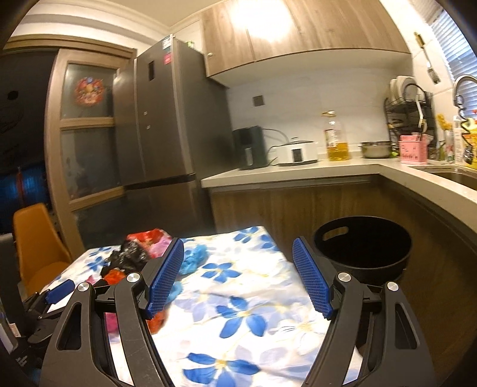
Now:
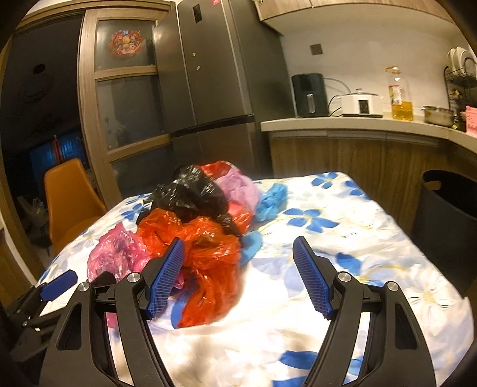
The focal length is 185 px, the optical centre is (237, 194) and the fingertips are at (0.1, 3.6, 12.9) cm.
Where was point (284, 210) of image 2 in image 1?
[203, 265]
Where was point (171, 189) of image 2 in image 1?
[121, 255]
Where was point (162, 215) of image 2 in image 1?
[116, 273]
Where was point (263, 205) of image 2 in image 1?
[186, 262]
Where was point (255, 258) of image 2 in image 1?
[176, 299]
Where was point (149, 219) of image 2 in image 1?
[109, 275]
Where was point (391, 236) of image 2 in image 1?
[282, 282]
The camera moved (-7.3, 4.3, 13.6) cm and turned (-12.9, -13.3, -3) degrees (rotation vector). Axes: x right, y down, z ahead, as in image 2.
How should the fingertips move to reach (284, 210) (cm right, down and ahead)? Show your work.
Same point in image 1: (203, 265)
Lens distortion: too large to triangulate
Depth ≈ 33.9 cm
Right of the camera ≈ 8.9 cm
Down from the camera ≈ 3.0 cm
From the fingertips = (right, down, depth) - fingertips = (8.9, 3.0, 33.9) - (0.1, 3.6, 12.9) = (8.8, -0.6, 21.0) cm
Between the fingers? no
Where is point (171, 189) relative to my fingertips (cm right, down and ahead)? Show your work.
Same point in image 1: (121, 255)
Lens distortion: too large to triangulate
Depth ≈ 21.9 cm
Right of the camera ≈ -8.1 cm
Down from the camera ≈ -0.7 cm
From the fingertips = (right, down, depth) - fingertips = (-8.1, -0.7, 21.9) - (0.1, 3.6, 12.9) = (-8.2, -4.3, 9.0) cm
Between the fingers? no
